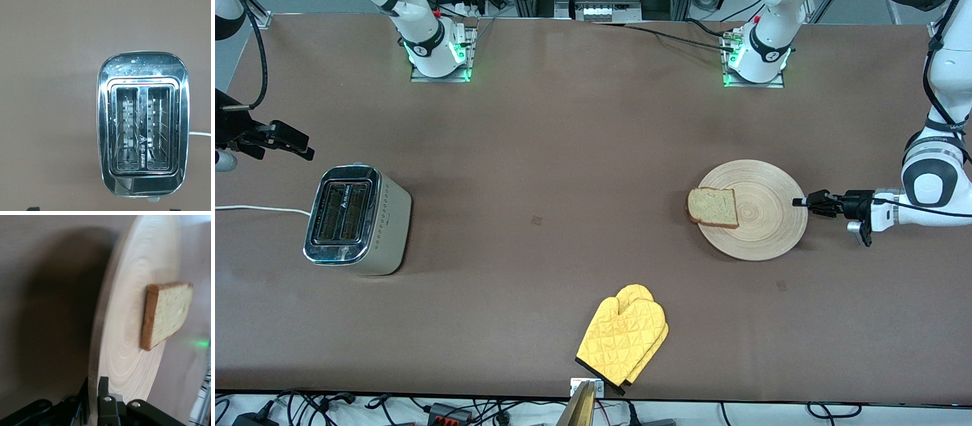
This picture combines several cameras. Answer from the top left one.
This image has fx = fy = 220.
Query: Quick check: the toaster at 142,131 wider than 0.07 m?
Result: yes
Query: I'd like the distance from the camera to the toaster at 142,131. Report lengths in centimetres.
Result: 37.5 cm from the camera.
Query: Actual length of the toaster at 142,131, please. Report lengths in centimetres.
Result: About 24.7 cm, I think.
